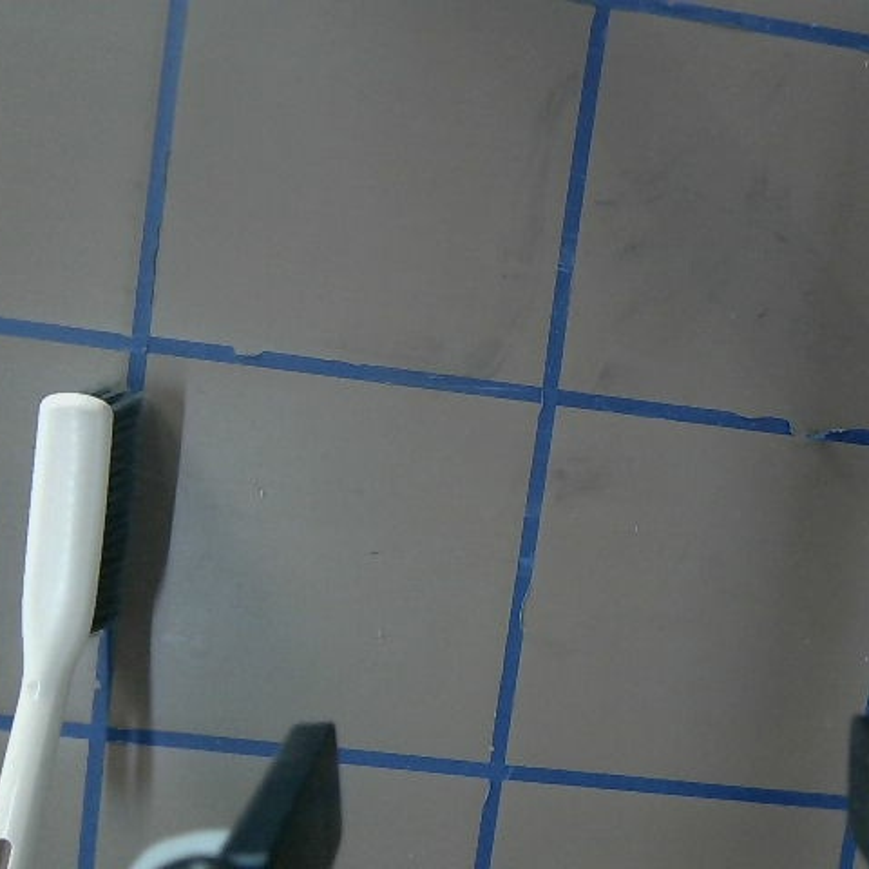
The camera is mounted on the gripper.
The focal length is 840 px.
(1) Tell me the along-axis distance from the gripper's tips to the brush handle located at 75,424. (in centimeters) Use a full sentence.
Solution: The forward distance from the fingertips along the gripper's axis to the brush handle located at 75,424 is 28.5 cm.
(2) lateral/vertical alignment correction for the brush handle located at 75,424
(in centimeters) Use a full sentence.
Solution: The sideways and vertical offset from the gripper's axis to the brush handle located at 75,424 is 25.1 cm to the left and 3.7 cm up.
